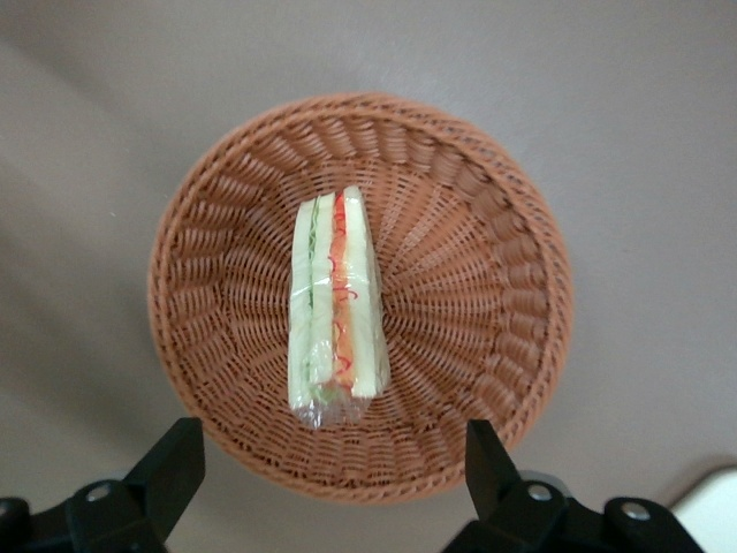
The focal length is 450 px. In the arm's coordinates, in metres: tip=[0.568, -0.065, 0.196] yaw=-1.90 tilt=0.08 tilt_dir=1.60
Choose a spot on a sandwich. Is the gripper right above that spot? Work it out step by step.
Sandwich: pixel (335, 308)
Where the gripper would land: (360, 347)
Gap right in the image ≈ -0.015 m
Gap up in the image ≈ 0.019 m
Image right, in the arm's axes = (cos(yaw), sin(yaw)) = (cos(-1.90), sin(-1.90)) = (-0.323, -0.946)
Image up, in the arm's axes = (-sin(yaw), cos(yaw)) = (0.946, -0.323)
Move = gap right × image right + gap up × image up = -0.015 × (-0.323, -0.946) + 0.019 × (0.946, -0.323) = (0.023, 0.008) m
Goal = tip + move = (0.568, -0.065) + (0.023, 0.008) = (0.591, -0.057) m
Length of the move = √(0.023² + 0.008²) = 0.024 m
Lined up (within 0.02 m)? 0.024 ≥ 0.02, so no
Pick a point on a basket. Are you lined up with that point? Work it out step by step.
Basket: pixel (483, 289)
Where the gripper would land: (360, 347)
Gap right in the image ≈ 0.084 m
Gap up in the image ≈ 0.011 m
Image right, in the arm's axes = (cos(yaw), sin(yaw)) = (cos(-1.90), sin(-1.90)) = (-0.323, -0.946)
Image up, in the arm's axes = (-sin(yaw), cos(yaw)) = (0.946, -0.323)
Move = gap right × image right + gap up × image up = 0.084 × (-0.323, -0.946) + 0.011 × (0.946, -0.323) = (-0.017, -0.083) m
Goal = tip + move = (0.568, -0.065) + (-0.017, -0.083) = (0.551, -0.148) m
Length of the move = √((-0.017)² + (-0.083)²) = 0.085 m
Lined up (within 0.02 m)? 0.085 ≥ 0.02, so no
